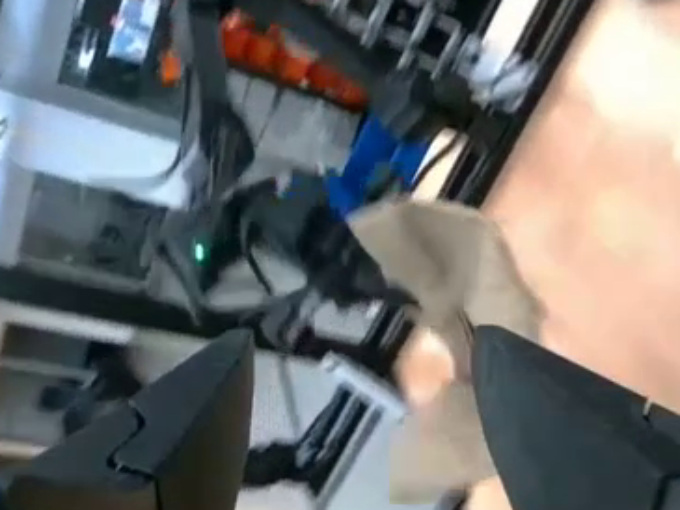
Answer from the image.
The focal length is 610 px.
Input: Quick sanity check: the surface at (421, 298) more than 40 inches out from the camera? True or false?
Output: false
Input: Quick sanity check: the surface at (425, 367) more than 54 inches out from the camera? True or false?
Output: false
Input: Quick sanity check: the surface at (496, 147) more than 10 inches out from the camera? True or false?
Output: true
Input: Quick sanity check: the surface at (628, 330) more than 38 inches out from the camera? True or false?
Output: false
Input: Quick sanity check: the surface at (446, 473) more than 40 inches out from the camera? True or false?
Output: false
Input: Quick sanity check: the surface at (641, 198) more than 50 inches out from the camera? True or false?
Output: false
Input: Please report the distance between the lens and the surface at (379, 416). Measure in inches. Reply in plain English.
Output: The surface at (379, 416) is at a depth of 35.4 inches.
Input: What's the spatial distance between the surface at (425, 367) and the surface at (641, 198) (inches)? Reply in plain English.
Output: Going straight from the surface at (425, 367) to the surface at (641, 198) covers 14.2 inches.
